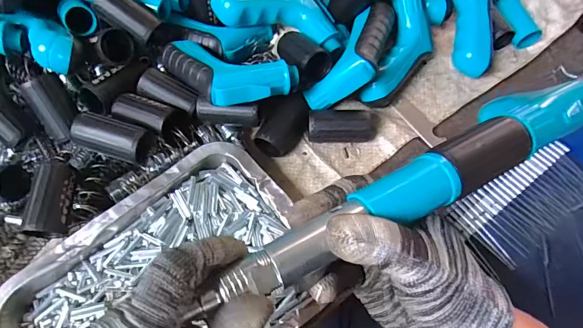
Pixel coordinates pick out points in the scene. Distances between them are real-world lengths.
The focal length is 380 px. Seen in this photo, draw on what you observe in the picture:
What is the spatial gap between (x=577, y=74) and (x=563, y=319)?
403 millimetres

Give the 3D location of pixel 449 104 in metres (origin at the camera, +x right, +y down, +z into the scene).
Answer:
(0.182, -0.068, 0.448)

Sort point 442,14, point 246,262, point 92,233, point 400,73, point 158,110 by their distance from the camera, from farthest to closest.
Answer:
1. point 442,14
2. point 400,73
3. point 158,110
4. point 92,233
5. point 246,262

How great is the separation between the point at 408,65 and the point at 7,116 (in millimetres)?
423

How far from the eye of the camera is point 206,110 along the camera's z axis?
15.05 inches

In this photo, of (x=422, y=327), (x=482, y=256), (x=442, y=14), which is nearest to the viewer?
(x=422, y=327)

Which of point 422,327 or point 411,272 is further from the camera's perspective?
point 422,327

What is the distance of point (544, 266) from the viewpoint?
0.68 m

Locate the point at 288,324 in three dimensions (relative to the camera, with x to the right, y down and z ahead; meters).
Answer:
(-0.002, 0.132, 0.313)

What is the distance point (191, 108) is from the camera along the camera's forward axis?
0.38 meters

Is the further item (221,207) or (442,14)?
(442,14)

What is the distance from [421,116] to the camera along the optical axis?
0.44m

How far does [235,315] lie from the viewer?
169mm

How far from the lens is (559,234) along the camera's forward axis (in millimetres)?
711

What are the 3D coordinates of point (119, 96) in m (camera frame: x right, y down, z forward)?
(-0.175, -0.069, 0.380)

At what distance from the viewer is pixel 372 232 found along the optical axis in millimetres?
181

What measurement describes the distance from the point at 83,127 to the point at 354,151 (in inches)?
10.54

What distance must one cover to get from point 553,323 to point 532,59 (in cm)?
43.7

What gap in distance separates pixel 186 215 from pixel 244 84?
13.4cm

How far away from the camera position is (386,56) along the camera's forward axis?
0.44 meters

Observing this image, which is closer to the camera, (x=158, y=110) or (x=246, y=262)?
(x=246, y=262)

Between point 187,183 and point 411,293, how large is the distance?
0.782ft

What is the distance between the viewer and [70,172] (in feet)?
1.12
